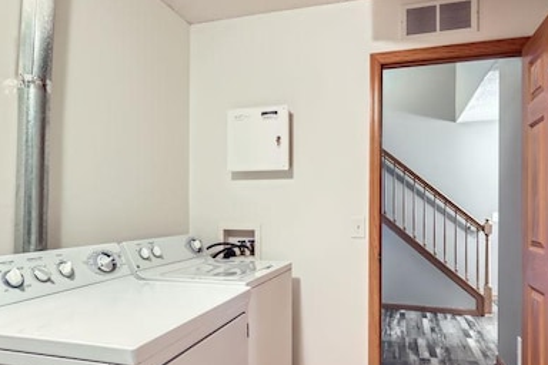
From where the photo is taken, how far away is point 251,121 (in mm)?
2360

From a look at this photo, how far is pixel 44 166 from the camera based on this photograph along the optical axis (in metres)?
1.46

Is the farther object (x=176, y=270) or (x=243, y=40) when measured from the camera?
(x=243, y=40)

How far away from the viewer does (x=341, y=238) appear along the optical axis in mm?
2225

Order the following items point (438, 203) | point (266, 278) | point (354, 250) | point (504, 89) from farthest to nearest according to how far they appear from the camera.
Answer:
point (438, 203)
point (504, 89)
point (354, 250)
point (266, 278)

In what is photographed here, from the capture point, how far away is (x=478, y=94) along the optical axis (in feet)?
13.6

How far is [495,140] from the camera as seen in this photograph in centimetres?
501

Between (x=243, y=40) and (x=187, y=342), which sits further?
(x=243, y=40)

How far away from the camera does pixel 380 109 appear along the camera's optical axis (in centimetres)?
220

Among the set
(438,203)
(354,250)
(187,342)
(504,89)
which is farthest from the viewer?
(438,203)

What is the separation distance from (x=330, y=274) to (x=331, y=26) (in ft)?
4.81

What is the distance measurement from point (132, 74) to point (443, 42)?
1679 mm

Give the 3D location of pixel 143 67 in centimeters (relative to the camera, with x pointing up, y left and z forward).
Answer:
(62, 71, 217)

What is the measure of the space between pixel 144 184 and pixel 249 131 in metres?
0.68

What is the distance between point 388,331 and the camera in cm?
371

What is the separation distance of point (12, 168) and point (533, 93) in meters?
2.24

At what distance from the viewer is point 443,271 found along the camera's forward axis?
4.63 meters

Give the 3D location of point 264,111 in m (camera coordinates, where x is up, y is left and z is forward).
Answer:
(0.41, 0.05, 2.33)

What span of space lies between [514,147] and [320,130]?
1411mm

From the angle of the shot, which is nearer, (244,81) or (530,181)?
(530,181)

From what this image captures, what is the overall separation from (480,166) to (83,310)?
509cm

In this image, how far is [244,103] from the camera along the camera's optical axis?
248 cm
